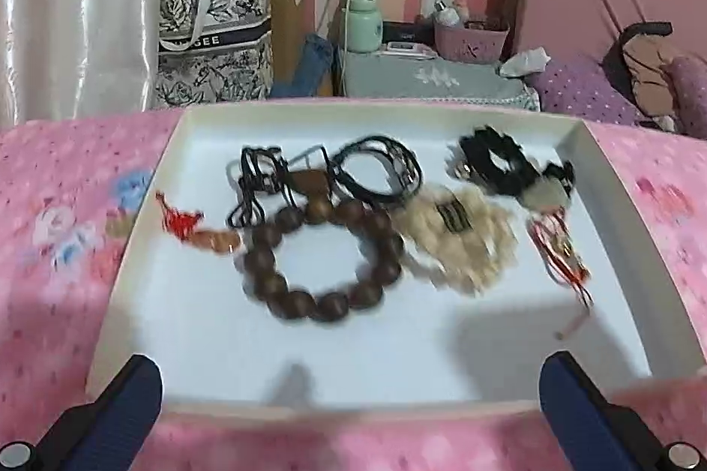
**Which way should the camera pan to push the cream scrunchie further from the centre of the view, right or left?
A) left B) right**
A) left

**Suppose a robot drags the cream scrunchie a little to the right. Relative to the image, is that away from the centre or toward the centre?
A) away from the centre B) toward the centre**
A) away from the centre

